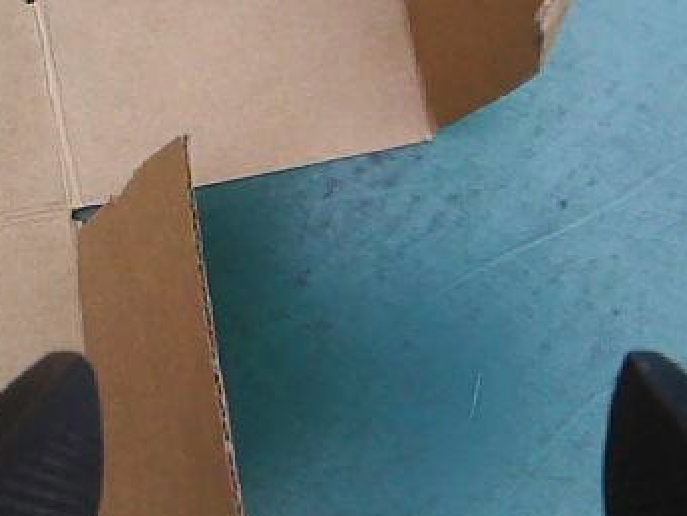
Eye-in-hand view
**Question:** Given point (x=55, y=364) and point (x=109, y=223), return the one closer to the camera.
**Answer:** Point (x=55, y=364) is closest.

**Question:** At what distance from the camera does point (x=400, y=348) appear (millimeters)?
**Answer:** That's 270 mm.

**Question:** How far away does point (x=165, y=71) sit from the point where this was shot (millimeters)?
**Answer:** 273 mm, roughly.

